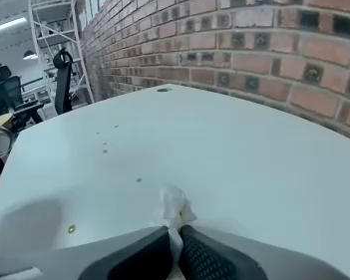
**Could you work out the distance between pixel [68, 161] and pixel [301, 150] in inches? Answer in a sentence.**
Measured point to point, pixel [68, 161] and pixel [301, 150] are 14.8 inches apart.

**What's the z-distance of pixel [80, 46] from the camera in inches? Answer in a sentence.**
By my estimate, pixel [80, 46] is 72.1 inches from the camera.

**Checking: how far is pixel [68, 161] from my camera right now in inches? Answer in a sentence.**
The depth of pixel [68, 161] is 8.2 inches.

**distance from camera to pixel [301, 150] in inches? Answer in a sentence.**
The camera sees pixel [301, 150] at a depth of 7.9 inches.

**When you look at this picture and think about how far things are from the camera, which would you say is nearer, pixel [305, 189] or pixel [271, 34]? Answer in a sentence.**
Of pixel [305, 189] and pixel [271, 34], the lower depth value goes to pixel [305, 189].

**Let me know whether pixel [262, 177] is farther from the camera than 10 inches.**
no

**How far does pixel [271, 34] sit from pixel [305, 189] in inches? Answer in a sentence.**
Going straight from pixel [305, 189] to pixel [271, 34] covers 14.6 inches.

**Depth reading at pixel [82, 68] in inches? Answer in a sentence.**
Pixel [82, 68] has a depth from the camera of 76.6 inches.

